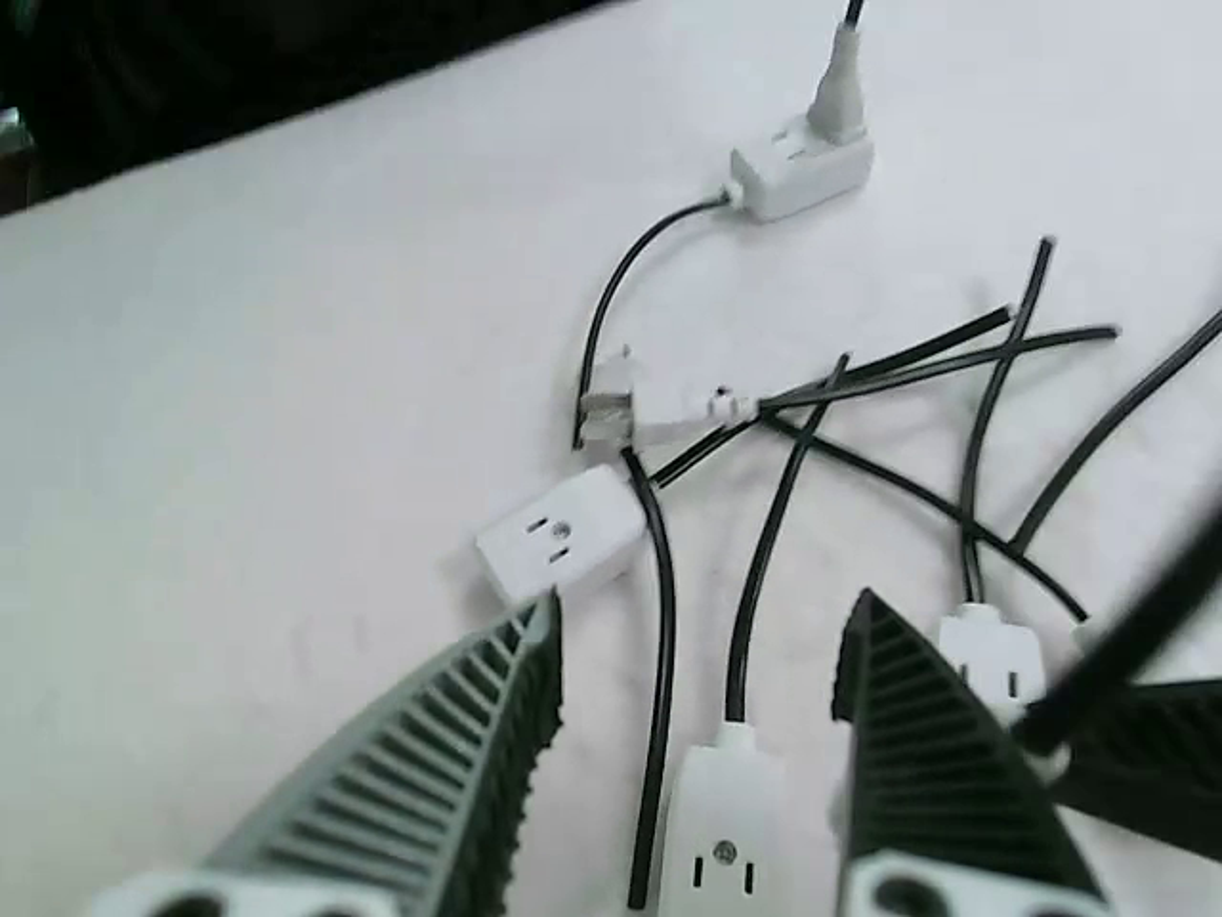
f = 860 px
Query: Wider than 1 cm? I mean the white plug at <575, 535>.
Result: Yes.
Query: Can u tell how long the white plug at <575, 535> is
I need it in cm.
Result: ~4.7 cm.
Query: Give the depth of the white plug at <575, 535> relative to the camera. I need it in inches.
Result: ~9.8 in.
